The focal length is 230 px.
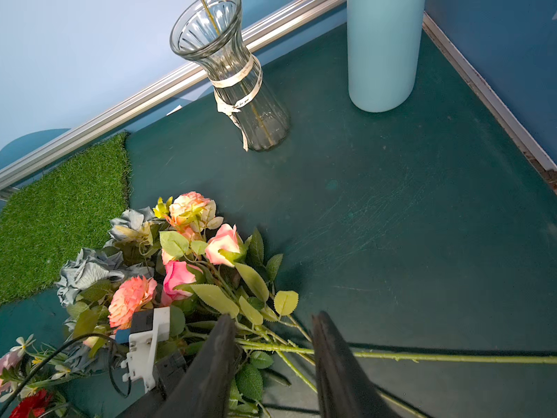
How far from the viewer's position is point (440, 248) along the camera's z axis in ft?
1.02

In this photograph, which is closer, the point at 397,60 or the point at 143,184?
the point at 397,60

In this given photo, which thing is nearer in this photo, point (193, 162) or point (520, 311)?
point (520, 311)

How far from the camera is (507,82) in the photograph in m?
0.33

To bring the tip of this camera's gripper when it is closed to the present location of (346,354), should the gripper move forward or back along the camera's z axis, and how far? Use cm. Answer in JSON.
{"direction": "back", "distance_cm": 2.3}

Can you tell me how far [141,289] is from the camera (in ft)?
1.05

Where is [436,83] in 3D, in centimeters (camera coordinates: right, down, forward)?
(25.4, -19.1, 38.2)

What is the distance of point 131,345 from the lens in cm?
26.1

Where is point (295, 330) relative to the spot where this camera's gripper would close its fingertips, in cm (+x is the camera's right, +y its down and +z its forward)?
(2.3, 10.9, 23.7)

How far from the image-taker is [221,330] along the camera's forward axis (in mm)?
85

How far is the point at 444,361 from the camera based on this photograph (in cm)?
27.8

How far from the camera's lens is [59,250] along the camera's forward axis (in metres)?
0.54

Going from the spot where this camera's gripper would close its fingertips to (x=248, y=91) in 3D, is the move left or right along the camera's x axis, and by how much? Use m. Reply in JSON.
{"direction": "left", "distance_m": 0.044}

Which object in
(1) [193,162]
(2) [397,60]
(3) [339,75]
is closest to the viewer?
(2) [397,60]

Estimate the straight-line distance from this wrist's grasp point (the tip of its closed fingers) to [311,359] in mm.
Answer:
260

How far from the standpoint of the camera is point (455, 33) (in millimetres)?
391

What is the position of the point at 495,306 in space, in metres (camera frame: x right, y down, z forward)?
(0.243, 0.102, 0.279)

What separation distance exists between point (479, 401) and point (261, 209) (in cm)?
33.8

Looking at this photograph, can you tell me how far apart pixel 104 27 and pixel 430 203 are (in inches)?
24.35

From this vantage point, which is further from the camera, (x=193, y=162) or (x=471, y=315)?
(x=193, y=162)

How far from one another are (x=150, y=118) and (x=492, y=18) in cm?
68.0

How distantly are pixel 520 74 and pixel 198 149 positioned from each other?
1.759ft

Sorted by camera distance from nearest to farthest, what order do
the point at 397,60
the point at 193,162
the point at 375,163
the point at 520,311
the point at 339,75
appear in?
1. the point at 520,311
2. the point at 397,60
3. the point at 375,163
4. the point at 339,75
5. the point at 193,162

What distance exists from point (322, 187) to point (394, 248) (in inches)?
5.26

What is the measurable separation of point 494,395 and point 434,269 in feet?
0.40

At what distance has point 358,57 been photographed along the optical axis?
0.32 metres

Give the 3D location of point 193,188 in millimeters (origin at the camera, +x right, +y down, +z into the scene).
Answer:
(-179, -40, 479)
